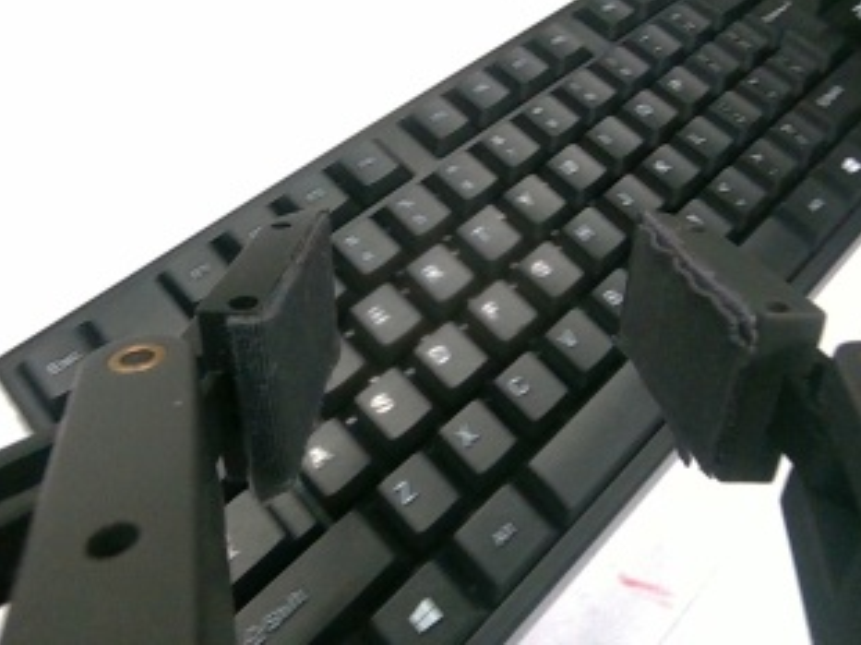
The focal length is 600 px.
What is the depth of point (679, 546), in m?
0.15
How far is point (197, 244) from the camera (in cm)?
16.1
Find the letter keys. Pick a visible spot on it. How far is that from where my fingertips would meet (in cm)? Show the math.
Where the fingertips would meet: pixel (467, 286), depth ~ 10.8 cm
Letter keys: pixel (483, 314), depth ~ 15.6 cm
Ahead = object depth - fingertip depth = 15.6 - 10.8 = 4.8 cm
Right of the fingertips ~ 0.6 cm
Down from the fingertips ~ 0.5 cm
Distance = sqrt(ahead**2 + right**2 + down**2) = sqrt(4.8**2 + 0.6**2 + 0.5**2) = 4.9 cm
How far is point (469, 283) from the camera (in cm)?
16.0
